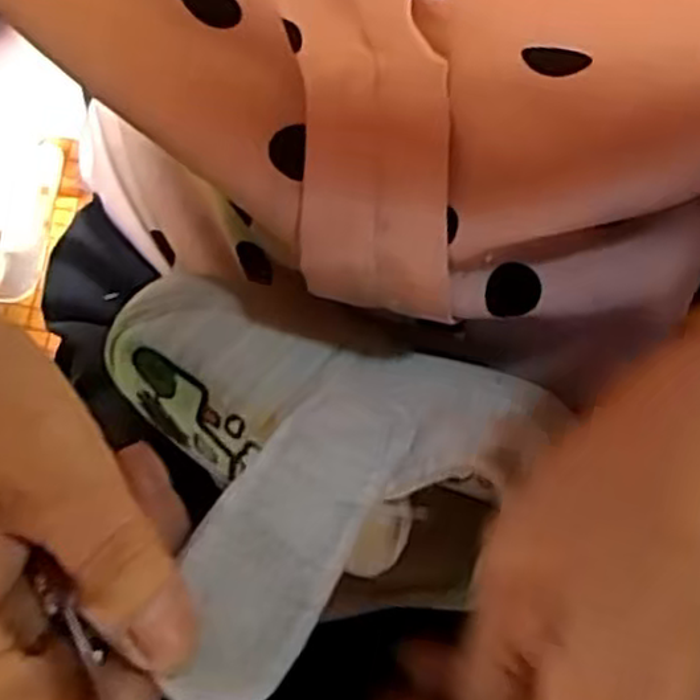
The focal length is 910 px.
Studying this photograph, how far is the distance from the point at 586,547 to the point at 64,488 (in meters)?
0.104

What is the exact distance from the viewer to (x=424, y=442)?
0.245 m

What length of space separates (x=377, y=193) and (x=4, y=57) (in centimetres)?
32.6

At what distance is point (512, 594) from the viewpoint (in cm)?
18.7

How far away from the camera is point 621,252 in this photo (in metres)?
0.265

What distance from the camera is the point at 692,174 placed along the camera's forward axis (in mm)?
233

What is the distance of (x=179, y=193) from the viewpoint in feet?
1.086

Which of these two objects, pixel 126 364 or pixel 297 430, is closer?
pixel 297 430

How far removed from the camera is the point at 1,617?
0.614ft

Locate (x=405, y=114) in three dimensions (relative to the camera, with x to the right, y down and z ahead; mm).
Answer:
(15, -63, 238)

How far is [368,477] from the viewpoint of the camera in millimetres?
228

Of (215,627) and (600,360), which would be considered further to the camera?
(600,360)

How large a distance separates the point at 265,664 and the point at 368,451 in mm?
57

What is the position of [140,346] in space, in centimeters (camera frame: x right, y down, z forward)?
(-6.1, -0.1, 27.6)

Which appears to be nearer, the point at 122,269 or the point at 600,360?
the point at 600,360

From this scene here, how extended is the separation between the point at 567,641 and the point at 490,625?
2.6cm

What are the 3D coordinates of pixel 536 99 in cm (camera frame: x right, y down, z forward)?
(4.9, -6.5, 23.0)

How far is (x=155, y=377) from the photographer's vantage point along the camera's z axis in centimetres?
28.0

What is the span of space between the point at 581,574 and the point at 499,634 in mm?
27

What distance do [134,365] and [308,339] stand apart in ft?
0.178

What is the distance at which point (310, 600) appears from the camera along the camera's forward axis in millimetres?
212

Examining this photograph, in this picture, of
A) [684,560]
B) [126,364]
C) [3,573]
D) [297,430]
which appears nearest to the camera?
[684,560]

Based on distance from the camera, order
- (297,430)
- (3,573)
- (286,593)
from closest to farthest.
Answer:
(3,573) < (286,593) < (297,430)
